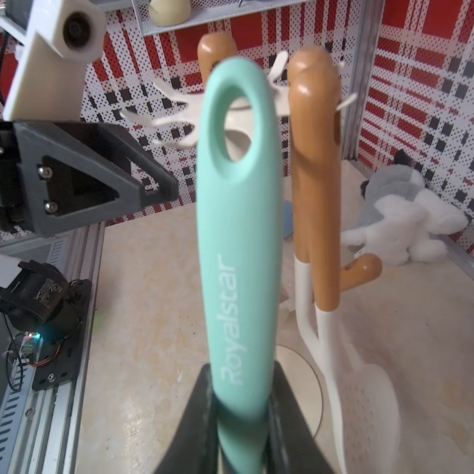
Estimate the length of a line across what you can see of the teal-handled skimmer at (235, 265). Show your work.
Real size ≈ 2.2 cm
Edges: (200, 265), (280, 265)
Apparent size = 280 - 200 = 80 px
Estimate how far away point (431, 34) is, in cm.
49.8
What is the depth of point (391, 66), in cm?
60.2
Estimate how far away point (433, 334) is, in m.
0.433
